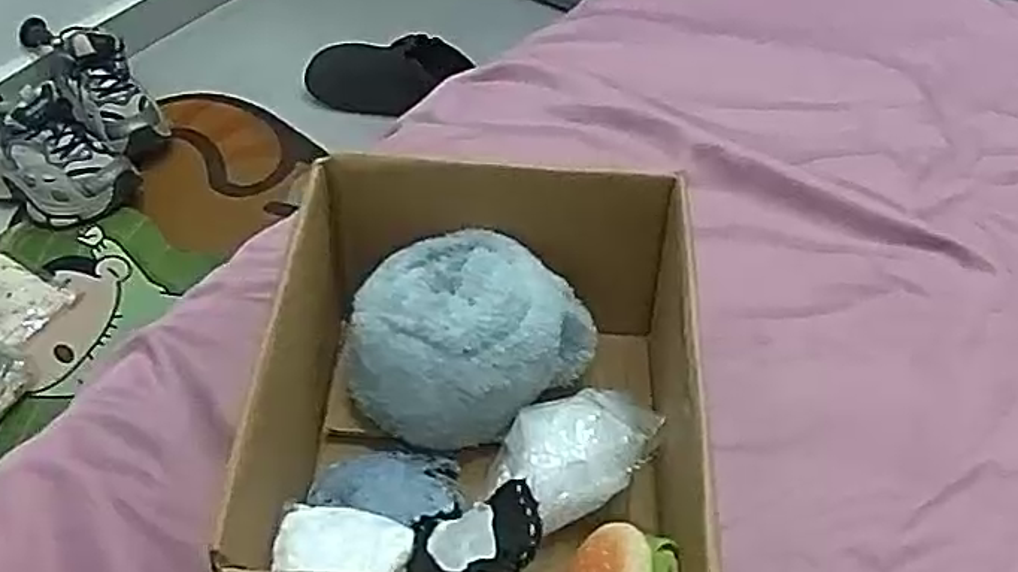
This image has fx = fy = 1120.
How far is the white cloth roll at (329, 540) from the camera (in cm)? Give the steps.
Physical size: about 4.7 cm
Opposite edges: (276, 539), (413, 543)
Apparent size = sqrt((413 - 276)^2 + (543 - 539)^2) = 137 px
Depth = focal length * physical size / apparent size = 1120 * 4.7 / 137 = 38.4 cm
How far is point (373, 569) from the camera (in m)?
0.360
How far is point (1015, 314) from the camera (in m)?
0.546
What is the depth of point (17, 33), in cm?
127.6
